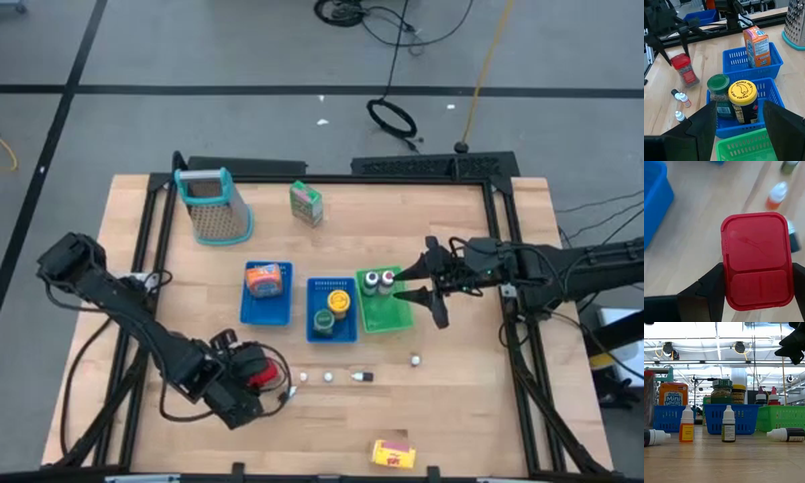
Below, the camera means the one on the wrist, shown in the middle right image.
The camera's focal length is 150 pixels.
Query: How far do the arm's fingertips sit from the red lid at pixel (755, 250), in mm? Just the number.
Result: 20
